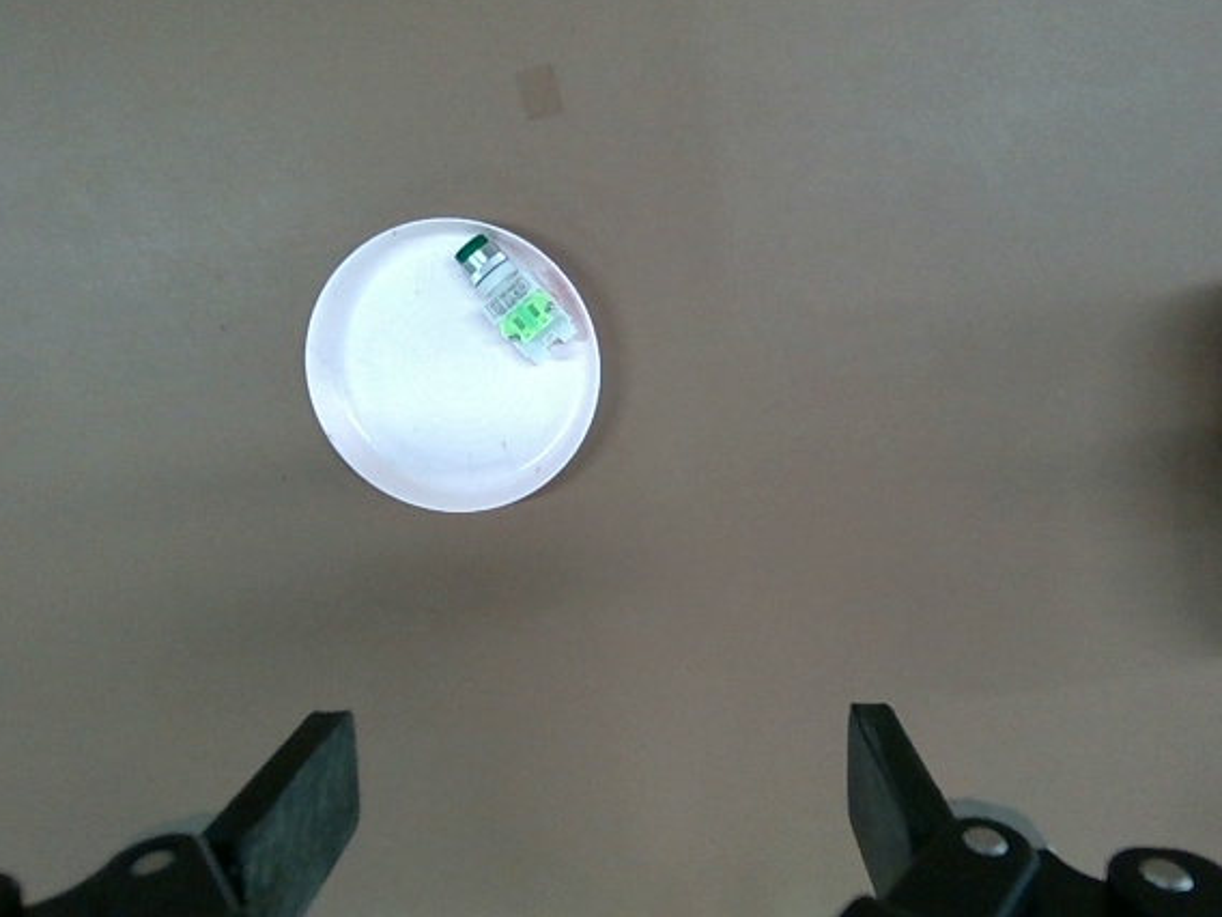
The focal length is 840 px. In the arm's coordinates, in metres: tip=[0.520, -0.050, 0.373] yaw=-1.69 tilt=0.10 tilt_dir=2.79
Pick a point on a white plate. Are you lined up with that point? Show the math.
White plate: pixel (427, 401)
Spot straight below the gripper: (659, 393)
Offset right in the picture ≈ -0.151 m
Offset up in the picture ≈ -0.002 m
Picture right, in the arm's axes = (cos(yaw), sin(yaw)) = (cos(-1.69), sin(-1.69)) = (-0.119, -0.993)
Picture up, in the arm's axes = (-sin(yaw), cos(yaw)) = (0.993, -0.119)
Move = offset right × picture right + offset up × picture up = -0.151 × (-0.119, -0.993) + (-0.002) × (0.993, -0.119) = (0.016, 0.150) m
Goal = tip + move = (0.520, -0.050) + (0.016, 0.150) = (0.536, 0.100) m
Length of the move = √(0.016² + 0.150²) = 0.151 m
Lined up (within 0.02 m)? 0.151 ≥ 0.02, so no
